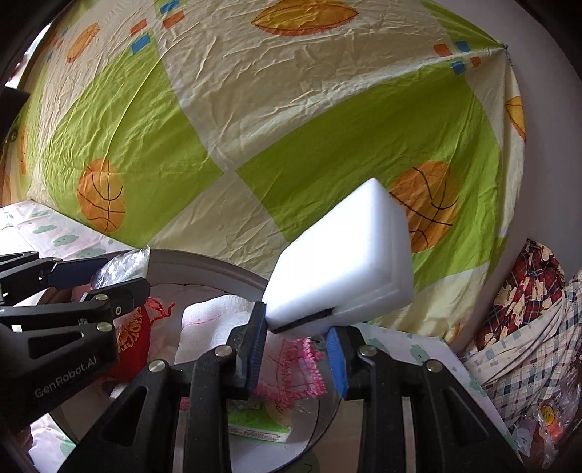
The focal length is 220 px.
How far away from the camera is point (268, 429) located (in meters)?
0.118

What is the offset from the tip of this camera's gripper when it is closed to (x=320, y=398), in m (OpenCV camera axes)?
(0.023, 0.099, 0.041)

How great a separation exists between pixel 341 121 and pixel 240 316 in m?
0.269

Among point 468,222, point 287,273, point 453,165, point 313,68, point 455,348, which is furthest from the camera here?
point 455,348

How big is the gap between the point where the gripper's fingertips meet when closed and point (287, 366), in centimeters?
4.2

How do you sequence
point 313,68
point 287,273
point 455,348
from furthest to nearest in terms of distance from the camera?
point 455,348 → point 313,68 → point 287,273

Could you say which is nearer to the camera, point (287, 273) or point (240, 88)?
point (287, 273)

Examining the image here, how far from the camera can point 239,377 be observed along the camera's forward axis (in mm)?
68

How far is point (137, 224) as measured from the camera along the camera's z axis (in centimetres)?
32.0

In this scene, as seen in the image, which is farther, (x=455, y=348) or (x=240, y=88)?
(x=455, y=348)

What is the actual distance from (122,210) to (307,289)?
1.251ft

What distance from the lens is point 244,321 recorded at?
14.8cm

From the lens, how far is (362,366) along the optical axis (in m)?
0.072

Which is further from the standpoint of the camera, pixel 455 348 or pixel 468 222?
pixel 455 348

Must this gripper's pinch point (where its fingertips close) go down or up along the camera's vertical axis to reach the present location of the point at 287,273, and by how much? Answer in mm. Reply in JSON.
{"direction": "up", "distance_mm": 24}

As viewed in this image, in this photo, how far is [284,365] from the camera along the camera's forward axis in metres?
0.136

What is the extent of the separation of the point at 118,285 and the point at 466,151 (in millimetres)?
467

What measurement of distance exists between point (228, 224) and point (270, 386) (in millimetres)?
258

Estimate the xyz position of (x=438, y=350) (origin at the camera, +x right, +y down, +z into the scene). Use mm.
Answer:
(277, 191, 330)

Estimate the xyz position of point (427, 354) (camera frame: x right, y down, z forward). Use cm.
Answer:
(23.6, 18.3, 31.1)

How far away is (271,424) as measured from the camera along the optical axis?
12.2cm

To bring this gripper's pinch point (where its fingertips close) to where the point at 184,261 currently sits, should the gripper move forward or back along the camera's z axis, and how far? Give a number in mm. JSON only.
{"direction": "forward", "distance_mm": 132}

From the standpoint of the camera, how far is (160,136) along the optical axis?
0.252 m

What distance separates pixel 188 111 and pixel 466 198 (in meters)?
0.459

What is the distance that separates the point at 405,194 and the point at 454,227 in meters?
0.114

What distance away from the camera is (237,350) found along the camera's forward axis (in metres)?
0.080

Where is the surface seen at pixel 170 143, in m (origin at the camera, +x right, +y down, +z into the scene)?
(-0.177, -0.153, 0.260)
